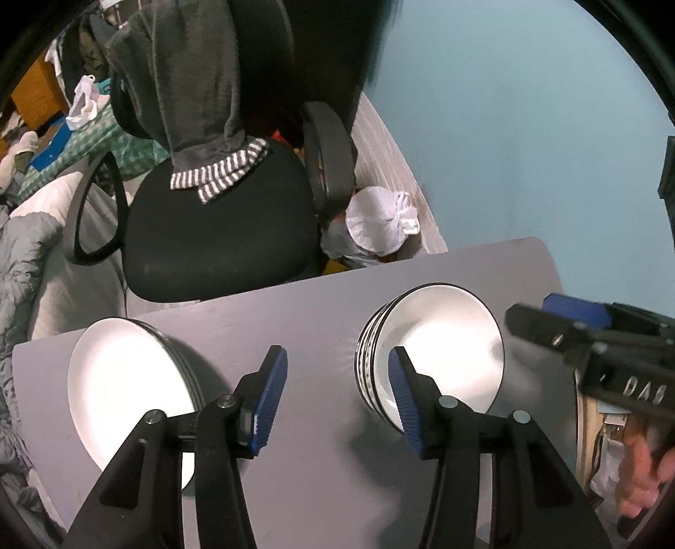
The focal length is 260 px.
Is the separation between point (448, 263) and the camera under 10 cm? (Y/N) N
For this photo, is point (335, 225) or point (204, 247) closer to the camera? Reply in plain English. Comparing how far point (335, 225) and point (204, 247) are from the camera, the nearer is point (204, 247).
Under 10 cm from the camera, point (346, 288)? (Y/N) N
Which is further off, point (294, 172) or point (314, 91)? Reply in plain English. Ranking point (294, 172) and point (314, 91) by depth, the farther comes out as point (314, 91).
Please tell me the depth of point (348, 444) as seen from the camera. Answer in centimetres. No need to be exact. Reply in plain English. The distance from the camera to point (348, 444) comes out to 22 cm.
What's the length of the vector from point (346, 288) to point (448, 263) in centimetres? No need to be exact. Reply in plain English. Measured point to point, point (346, 288) and point (448, 263) are 13 cm apart.
